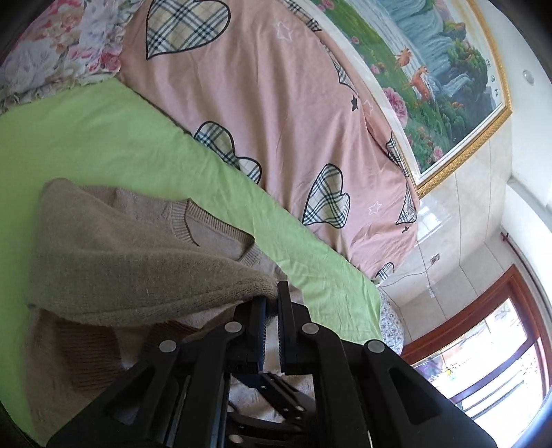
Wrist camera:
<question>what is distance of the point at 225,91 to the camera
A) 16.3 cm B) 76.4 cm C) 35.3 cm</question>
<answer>C) 35.3 cm</answer>
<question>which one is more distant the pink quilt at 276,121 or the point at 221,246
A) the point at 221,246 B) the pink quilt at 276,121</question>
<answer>B) the pink quilt at 276,121</answer>
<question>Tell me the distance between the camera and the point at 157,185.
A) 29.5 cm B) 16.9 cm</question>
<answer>A) 29.5 cm</answer>
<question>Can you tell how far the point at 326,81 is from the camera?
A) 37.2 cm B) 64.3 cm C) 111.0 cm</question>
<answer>A) 37.2 cm</answer>
